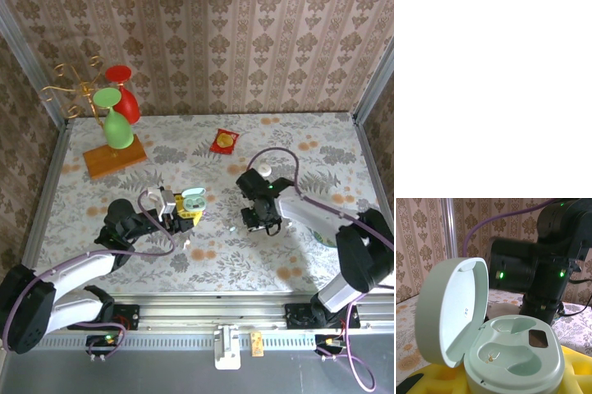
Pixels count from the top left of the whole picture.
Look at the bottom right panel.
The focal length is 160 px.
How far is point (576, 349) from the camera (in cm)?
42.4
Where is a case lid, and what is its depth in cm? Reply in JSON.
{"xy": [452, 310], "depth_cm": 6.7}
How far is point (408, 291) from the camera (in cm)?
64.5
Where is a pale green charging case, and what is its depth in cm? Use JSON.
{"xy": [517, 357], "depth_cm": 6.3}
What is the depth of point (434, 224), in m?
0.706
